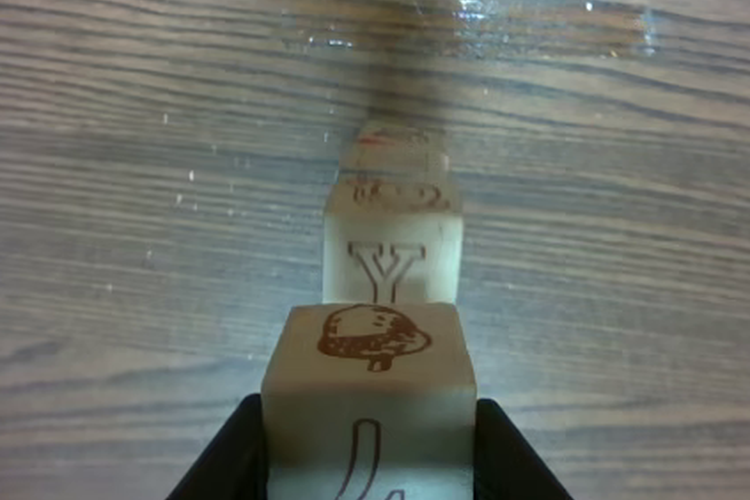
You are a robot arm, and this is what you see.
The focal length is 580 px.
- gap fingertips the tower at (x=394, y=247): 4.2 cm
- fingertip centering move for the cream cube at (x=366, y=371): Left: 0.3 cm and up: 1.6 cm
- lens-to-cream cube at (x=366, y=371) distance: 8.4 cm
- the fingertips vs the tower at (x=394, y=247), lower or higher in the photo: Lower
